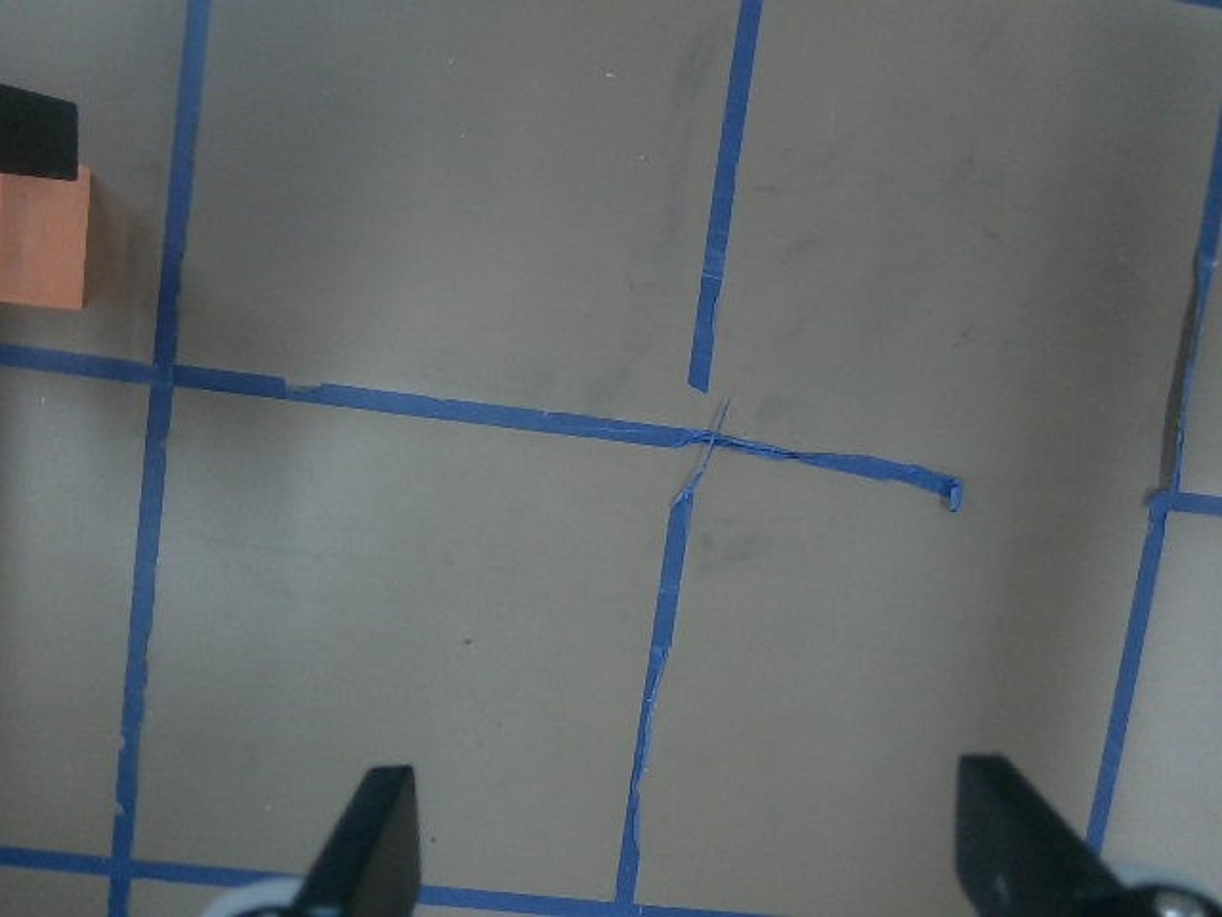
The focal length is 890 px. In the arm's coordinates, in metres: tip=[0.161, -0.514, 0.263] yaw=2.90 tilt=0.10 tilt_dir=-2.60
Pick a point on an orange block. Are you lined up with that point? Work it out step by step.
Orange block: at (44, 211)
Spot straight below the gripper: (606, 563)
Error right in the image ≈ -0.233 m
Error up in the image ≈ 0.162 m
Image right, in the arm's axes = (cos(yaw), sin(yaw)) = (cos(2.90), sin(2.90)) = (-0.971, 0.239)
Image up, in the arm's axes = (-sin(yaw), cos(yaw)) = (-0.239, -0.971)
Move = error right × image right + error up × image up = -0.233 × (-0.971, 0.239) + 0.162 × (-0.239, -0.971) = (0.188, -0.213) m
Goal = tip + move = (0.161, -0.514) + (0.188, -0.213) = (0.349, -0.727) m
Distance to move = √(0.188² + (-0.213)²) = 0.284 m
Lined up (within 0.02 m)? 0.284 ≥ 0.02, so no
